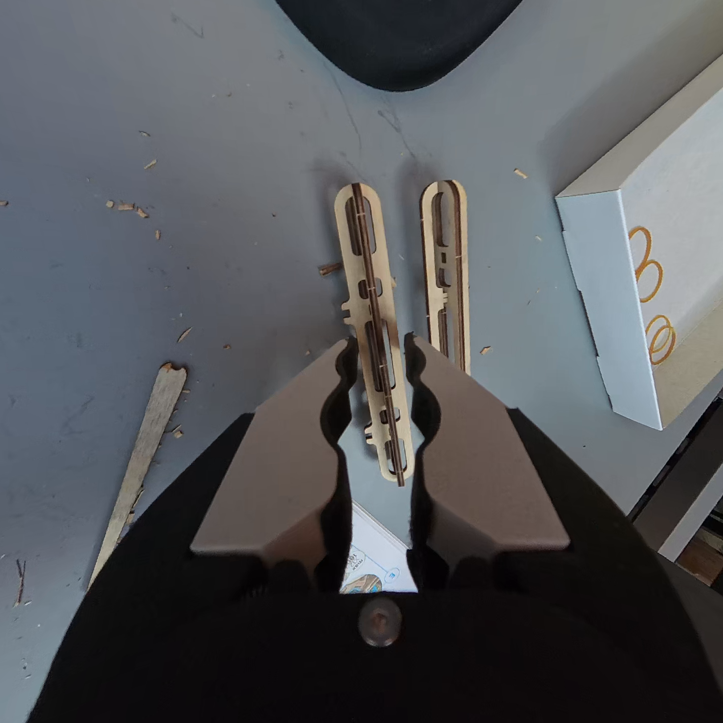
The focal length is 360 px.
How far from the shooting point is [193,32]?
0.110m

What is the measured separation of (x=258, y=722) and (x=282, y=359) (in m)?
0.116

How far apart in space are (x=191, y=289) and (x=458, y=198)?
10.2 centimetres

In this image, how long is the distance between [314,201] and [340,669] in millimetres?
134

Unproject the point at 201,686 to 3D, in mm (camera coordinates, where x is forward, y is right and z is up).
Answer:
(45, -20, -40)

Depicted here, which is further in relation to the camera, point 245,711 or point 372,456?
point 372,456

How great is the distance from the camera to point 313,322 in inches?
5.81

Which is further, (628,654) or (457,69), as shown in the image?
(457,69)

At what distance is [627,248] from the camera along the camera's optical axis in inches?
6.23

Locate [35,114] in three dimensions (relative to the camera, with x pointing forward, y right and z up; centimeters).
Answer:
(10.3, -8.5, 6.5)

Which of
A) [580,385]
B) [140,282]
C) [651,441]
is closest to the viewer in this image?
[140,282]

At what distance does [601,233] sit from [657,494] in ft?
0.976

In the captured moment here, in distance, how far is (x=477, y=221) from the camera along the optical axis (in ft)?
0.535

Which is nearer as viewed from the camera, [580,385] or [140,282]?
[140,282]

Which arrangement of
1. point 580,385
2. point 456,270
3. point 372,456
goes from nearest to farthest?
point 456,270 → point 372,456 → point 580,385

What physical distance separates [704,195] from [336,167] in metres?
0.250

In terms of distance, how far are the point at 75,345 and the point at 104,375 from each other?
1.2 cm

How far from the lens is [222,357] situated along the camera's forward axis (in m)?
0.138

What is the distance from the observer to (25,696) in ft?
0.473

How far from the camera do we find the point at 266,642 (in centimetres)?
4.8

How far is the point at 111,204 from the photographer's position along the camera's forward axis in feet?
0.374

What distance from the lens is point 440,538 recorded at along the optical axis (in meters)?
0.069

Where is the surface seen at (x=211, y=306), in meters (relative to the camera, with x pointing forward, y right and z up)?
(0.132, -0.052, 0.019)
